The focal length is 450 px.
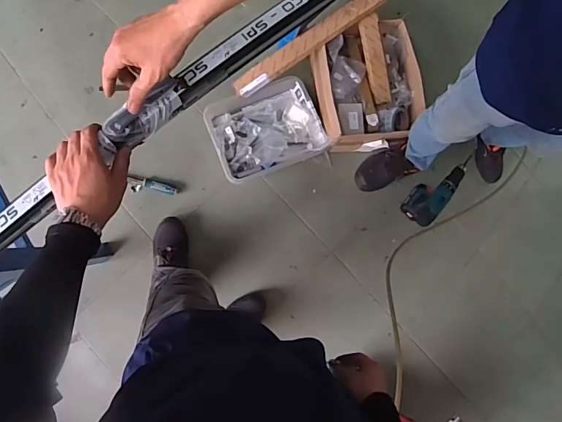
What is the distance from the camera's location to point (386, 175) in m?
1.48

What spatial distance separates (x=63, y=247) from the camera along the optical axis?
1.521 feet

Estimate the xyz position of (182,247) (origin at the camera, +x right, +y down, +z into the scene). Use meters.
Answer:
(-0.302, 0.116, 1.380)

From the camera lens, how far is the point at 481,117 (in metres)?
0.86

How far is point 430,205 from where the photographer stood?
131.9 centimetres

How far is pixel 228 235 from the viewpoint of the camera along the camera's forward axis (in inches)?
57.31

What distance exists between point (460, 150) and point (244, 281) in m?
0.90

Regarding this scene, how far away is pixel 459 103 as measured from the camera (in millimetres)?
895

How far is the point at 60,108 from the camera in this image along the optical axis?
139.1 centimetres

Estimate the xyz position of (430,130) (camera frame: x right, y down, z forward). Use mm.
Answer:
(405, -203, 1153)

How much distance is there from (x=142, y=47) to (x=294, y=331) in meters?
1.15

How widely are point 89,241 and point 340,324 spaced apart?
1105 mm

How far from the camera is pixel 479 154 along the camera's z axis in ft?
5.04

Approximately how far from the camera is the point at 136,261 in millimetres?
1387

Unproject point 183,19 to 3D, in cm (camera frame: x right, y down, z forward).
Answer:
(-10.5, -21.3, 46.4)
